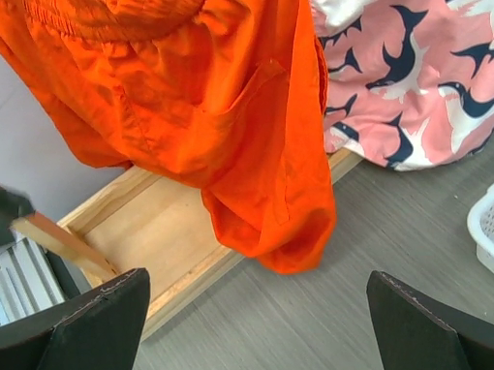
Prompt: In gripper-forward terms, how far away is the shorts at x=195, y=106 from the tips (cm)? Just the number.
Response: 23.5

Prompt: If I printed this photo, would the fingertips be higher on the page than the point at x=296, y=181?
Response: no

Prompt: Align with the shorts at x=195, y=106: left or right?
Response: left

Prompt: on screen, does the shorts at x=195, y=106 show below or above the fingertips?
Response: above

